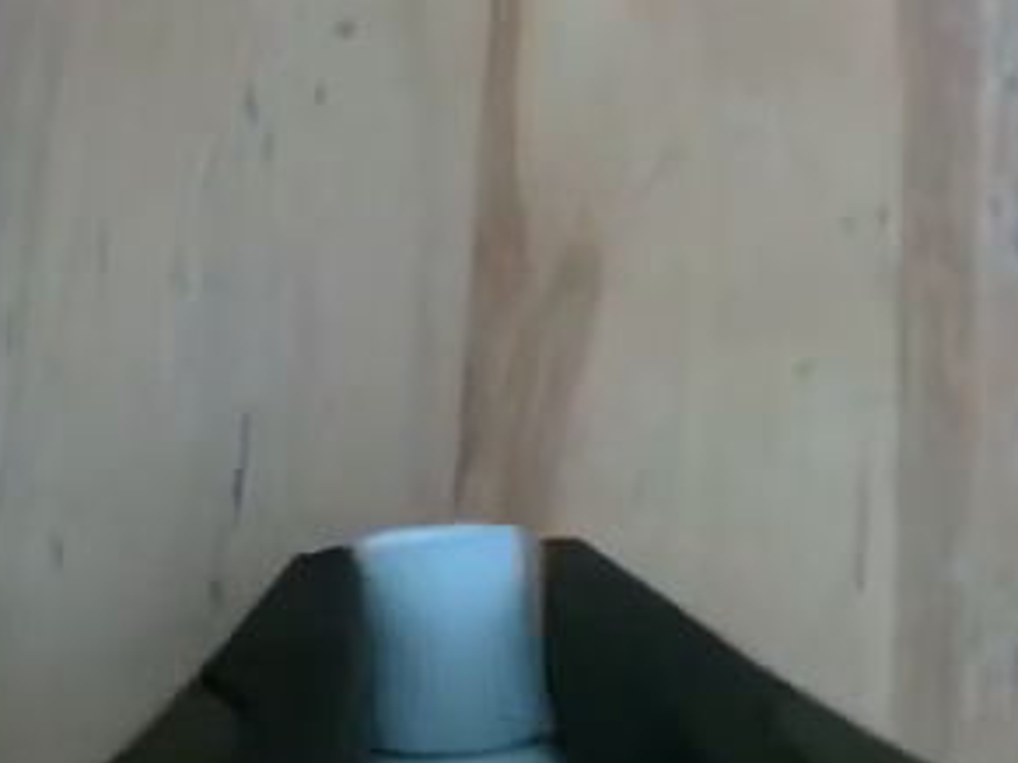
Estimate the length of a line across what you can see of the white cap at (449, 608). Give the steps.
True span: about 1.8 cm
Edges: (442, 525), (461, 752)
Span in the image = sqrt((461 - 442)^2 + (752 - 525)^2) = 228 px
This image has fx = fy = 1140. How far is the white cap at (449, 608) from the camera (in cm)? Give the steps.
Distance = focal length * true span / span in the image = 1140 * 1.8 / 228 = 9.0 cm
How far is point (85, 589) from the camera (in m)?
0.11
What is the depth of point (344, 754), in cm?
6.8
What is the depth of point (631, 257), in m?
0.12
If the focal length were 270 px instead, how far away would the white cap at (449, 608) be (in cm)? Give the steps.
Distance = focal length * true span / span in the image = 270 * 1.8 / 228 = 2.1 cm
